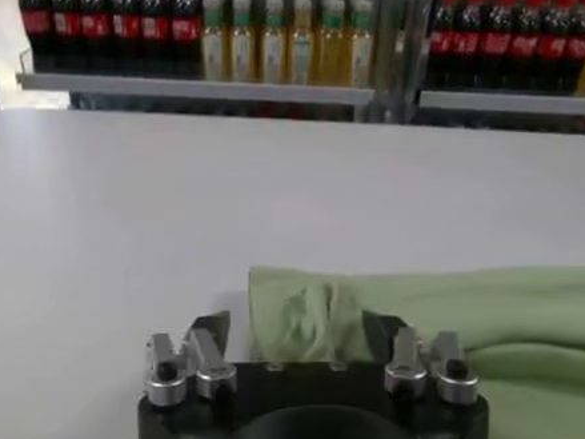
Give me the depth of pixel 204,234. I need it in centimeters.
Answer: 34.5 centimeters
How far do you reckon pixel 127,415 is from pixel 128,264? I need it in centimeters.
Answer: 12.3 centimeters
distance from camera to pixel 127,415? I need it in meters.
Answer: 0.203 meters
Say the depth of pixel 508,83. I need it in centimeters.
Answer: 114.3 centimeters
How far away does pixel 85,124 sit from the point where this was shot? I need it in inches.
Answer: 21.0 inches
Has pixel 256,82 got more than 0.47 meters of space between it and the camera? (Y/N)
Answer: Y
